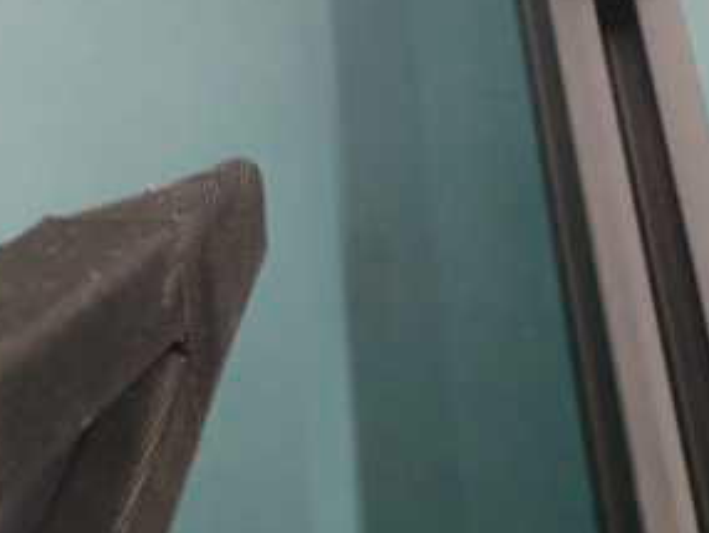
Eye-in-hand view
How far away does the point at x=244, y=459 sit from the point where this was shot, in cm? ~21.8 cm
How far is the point at x=221, y=529 away from the point at x=655, y=43, in cm? ~8.8 cm
Would the point at x=202, y=524 be farther from the viewpoint than the point at x=494, y=13? (Y/N) N
depth of the point at x=221, y=529
In cm, please. ~21.2 cm
Distance of the point at x=655, y=43 from the lens, in cm? ~21.8 cm
What is the Euclidean distance between the point at x=387, y=149 and the point at x=202, y=524, in cm? ~6.8 cm
Pick the nearer of the point at x=306, y=487 and the point at x=387, y=149. The point at x=306, y=487
